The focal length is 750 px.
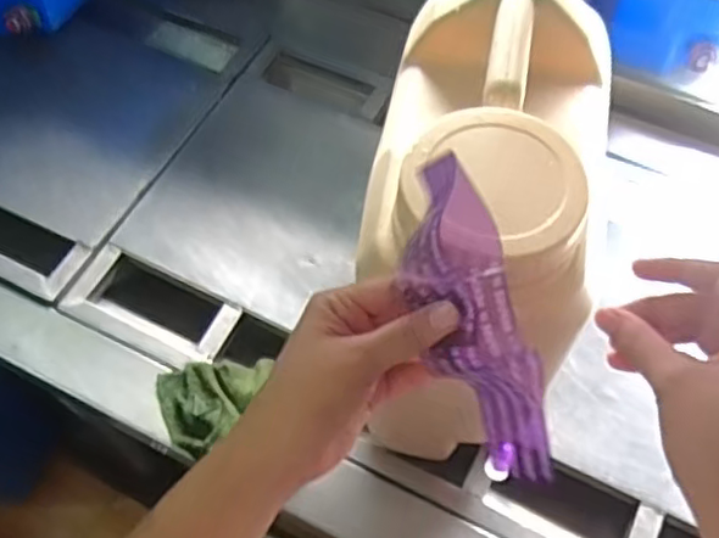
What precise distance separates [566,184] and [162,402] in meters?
0.566

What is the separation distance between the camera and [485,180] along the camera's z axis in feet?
1.549

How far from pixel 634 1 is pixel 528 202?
0.686 metres

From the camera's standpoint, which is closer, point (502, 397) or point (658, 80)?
point (502, 397)

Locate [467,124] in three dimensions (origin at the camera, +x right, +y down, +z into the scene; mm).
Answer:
(71, -95, 497)

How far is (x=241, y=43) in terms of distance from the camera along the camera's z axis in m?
1.179

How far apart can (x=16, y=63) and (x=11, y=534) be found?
2.965 ft

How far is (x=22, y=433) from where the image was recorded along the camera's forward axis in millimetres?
1352

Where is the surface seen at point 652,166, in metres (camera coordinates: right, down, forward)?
(0.416, -0.146, 1.070)

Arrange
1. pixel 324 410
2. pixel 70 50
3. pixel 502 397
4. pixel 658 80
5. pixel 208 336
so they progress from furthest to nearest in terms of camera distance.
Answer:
1. pixel 70 50
2. pixel 658 80
3. pixel 208 336
4. pixel 502 397
5. pixel 324 410

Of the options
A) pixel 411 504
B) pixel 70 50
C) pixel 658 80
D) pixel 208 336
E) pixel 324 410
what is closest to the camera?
pixel 324 410

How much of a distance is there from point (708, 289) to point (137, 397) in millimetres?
690

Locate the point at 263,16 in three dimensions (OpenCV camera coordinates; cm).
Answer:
(-14.9, -39.3, 117.4)

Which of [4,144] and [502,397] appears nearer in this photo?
[502,397]

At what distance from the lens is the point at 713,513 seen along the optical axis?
0.322m

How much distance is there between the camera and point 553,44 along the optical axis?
1.945 feet

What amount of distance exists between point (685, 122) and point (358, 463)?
0.673 metres

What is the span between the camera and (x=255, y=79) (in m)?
1.155

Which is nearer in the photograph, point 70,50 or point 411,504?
point 411,504

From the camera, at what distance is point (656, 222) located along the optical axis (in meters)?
1.068

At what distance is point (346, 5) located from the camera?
132.2cm

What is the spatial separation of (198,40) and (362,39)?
31.6cm

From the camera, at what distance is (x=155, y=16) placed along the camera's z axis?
1206mm
